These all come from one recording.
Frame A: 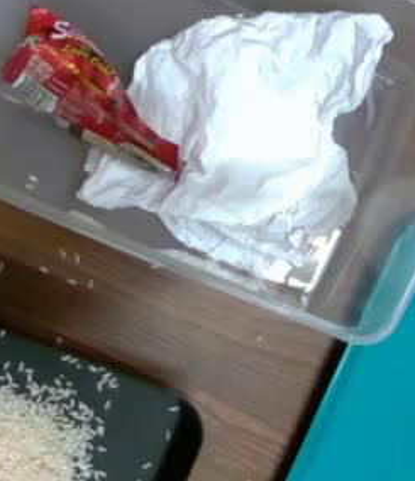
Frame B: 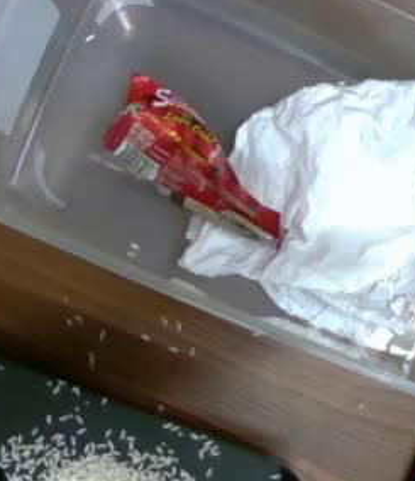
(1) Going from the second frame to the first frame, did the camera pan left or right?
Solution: right
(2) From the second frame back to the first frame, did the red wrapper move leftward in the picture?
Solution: yes
